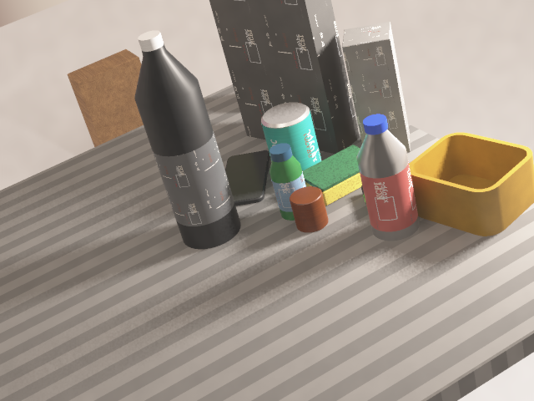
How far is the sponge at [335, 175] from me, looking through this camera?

Maybe 136 cm.

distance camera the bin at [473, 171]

The depth is 132 cm.

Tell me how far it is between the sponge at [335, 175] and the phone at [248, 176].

I get 17 cm.

